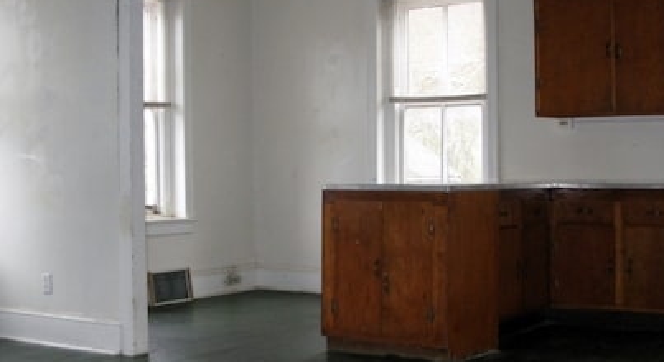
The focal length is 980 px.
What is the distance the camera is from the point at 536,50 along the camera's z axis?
734 cm

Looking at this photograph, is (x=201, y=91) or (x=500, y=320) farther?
(x=201, y=91)

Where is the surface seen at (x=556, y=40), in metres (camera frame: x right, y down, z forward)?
(1.65, -1.04, 7.23)

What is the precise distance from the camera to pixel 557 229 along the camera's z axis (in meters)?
7.10

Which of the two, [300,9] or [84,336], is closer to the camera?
[84,336]

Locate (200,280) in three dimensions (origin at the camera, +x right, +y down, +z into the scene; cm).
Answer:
(-116, 87, 861)

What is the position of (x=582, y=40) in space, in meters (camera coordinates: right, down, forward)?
(1.83, -1.03, 7.14)

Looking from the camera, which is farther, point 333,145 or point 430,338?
point 333,145

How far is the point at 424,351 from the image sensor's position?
5541mm

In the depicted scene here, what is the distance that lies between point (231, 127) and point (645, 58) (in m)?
3.79

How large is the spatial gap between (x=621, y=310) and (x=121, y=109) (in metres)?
3.68

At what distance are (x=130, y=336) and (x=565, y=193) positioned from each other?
3.23m

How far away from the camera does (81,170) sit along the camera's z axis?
20.3 feet

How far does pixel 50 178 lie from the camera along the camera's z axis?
635 centimetres

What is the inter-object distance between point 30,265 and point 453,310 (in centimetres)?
286

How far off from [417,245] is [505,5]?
3.04m

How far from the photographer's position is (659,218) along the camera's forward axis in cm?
671

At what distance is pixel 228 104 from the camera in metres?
8.98

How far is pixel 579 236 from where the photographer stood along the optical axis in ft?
23.0

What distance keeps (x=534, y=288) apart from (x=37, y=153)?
349cm

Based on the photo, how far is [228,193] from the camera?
8948mm

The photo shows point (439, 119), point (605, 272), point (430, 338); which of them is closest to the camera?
point (430, 338)

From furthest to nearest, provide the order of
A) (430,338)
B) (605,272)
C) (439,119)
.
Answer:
(439,119), (605,272), (430,338)
